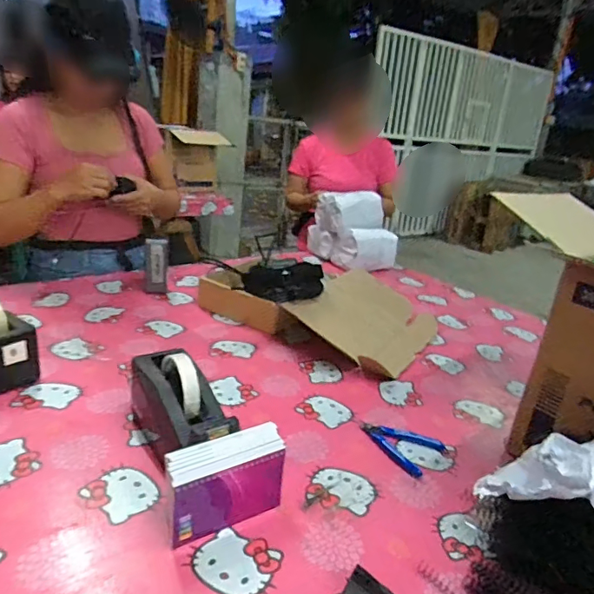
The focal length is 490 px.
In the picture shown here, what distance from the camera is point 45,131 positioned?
3.607 ft

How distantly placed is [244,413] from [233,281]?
0.46m

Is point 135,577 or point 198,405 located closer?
point 135,577

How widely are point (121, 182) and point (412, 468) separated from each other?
885mm

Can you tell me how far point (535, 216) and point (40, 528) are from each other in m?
1.03

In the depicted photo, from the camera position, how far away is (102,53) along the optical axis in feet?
3.29

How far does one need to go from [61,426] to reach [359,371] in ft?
1.59

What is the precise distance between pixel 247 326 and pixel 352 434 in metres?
0.37

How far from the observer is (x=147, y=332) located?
941 millimetres

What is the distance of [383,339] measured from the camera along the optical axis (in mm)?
982

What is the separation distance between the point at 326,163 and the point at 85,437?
152.8cm

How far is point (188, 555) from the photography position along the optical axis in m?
0.49

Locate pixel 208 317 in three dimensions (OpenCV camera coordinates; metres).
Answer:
(-0.187, 0.043, 1.033)

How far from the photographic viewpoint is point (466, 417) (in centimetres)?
79.4

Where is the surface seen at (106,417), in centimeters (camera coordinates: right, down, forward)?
(-26.6, 16.8, 67.9)

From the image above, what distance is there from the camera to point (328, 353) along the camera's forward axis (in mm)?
919

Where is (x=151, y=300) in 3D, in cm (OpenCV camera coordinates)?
(-32.5, 0.9, 108.6)

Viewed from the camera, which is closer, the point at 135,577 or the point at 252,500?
the point at 135,577

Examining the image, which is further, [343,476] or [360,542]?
[343,476]

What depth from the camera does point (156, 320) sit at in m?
0.98

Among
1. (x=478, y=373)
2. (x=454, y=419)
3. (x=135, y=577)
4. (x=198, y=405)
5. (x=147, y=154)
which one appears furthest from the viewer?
(x=147, y=154)

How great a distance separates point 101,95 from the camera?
1.06m

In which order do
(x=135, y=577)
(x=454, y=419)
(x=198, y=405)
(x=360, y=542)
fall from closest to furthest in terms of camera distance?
1. (x=135, y=577)
2. (x=360, y=542)
3. (x=198, y=405)
4. (x=454, y=419)
